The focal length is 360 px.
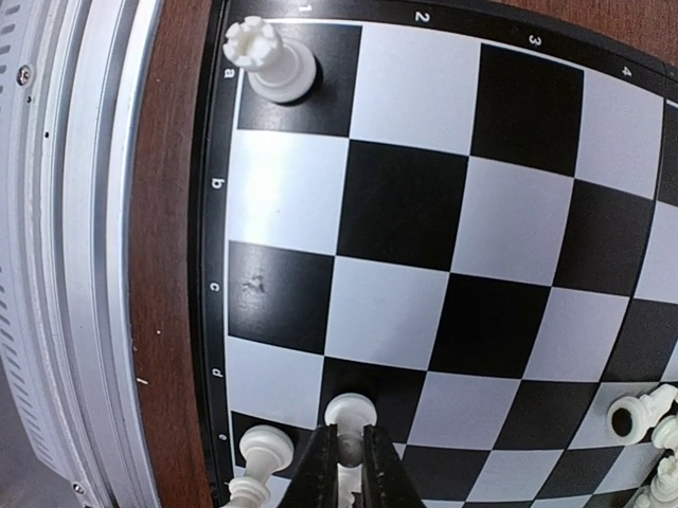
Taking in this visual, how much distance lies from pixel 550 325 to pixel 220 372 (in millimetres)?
107

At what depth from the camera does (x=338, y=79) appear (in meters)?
0.09

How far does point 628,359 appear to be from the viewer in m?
0.09

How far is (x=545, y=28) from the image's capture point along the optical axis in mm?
75

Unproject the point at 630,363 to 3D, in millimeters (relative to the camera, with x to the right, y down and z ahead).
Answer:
(100, 39, 94)

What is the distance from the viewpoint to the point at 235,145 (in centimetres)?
9.4

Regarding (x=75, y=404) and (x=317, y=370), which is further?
(x=75, y=404)

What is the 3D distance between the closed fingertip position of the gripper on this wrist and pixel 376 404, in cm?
1.8

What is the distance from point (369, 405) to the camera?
0.10 meters

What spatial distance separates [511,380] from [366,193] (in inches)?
2.88

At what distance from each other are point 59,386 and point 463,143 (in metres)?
0.23

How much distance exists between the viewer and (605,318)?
0.09m

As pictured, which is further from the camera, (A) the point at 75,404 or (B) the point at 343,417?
(A) the point at 75,404

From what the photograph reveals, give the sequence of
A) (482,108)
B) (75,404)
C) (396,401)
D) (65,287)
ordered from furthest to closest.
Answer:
(75,404) > (65,287) > (396,401) > (482,108)

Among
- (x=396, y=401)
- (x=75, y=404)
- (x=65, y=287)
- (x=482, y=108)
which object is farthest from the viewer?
(x=75, y=404)

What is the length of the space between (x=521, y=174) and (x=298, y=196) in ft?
0.20

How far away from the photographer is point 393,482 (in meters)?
0.07

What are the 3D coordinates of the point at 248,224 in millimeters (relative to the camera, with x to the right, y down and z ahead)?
(-27, -7, 98)

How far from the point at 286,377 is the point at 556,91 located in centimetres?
11.7

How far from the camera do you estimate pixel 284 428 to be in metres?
0.12

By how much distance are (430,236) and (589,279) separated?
52mm

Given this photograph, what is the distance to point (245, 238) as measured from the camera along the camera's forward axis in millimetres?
100

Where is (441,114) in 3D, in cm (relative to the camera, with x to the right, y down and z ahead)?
(2.5, -3.5, 8.5)

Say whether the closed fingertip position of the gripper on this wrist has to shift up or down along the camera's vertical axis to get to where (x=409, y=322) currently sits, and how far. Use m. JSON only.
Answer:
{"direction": "up", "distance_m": 0.034}

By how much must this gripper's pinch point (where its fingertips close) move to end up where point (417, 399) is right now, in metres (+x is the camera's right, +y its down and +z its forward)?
(0.021, -0.008, 0.013)

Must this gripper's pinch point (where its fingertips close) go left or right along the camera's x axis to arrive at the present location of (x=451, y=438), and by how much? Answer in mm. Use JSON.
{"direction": "right", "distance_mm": 35}

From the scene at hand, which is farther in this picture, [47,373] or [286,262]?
[47,373]
